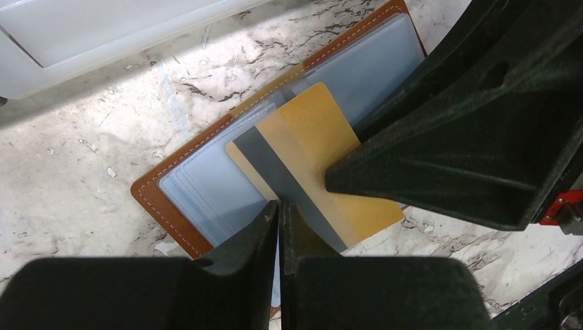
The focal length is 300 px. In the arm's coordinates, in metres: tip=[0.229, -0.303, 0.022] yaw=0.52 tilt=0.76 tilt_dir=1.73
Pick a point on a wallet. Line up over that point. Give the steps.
Wallet: pixel (197, 192)
Going straight down, the gripper lands at: (273, 199)
Offset right in the picture ≈ -0.039 m
Offset up in the picture ≈ 0.008 m
Picture right, in the arm's axes = (cos(yaw), sin(yaw)) = (cos(0.52), sin(0.52)) = (0.868, 0.497)
Picture up, in the arm's axes = (-sin(yaw), cos(yaw)) = (-0.497, 0.868)
Move = offset right × picture right + offset up × picture up = -0.039 × (0.868, 0.497) + 0.008 × (-0.497, 0.868) = (-0.038, -0.012) m
Goal = tip + move = (0.229, -0.303) + (-0.038, -0.012) = (0.191, -0.315) m
Length of the move = √((-0.038)² + (-0.012)²) = 0.040 m
Lined up to begin with (within 0.02 m)? 0.040 ≥ 0.02, so no
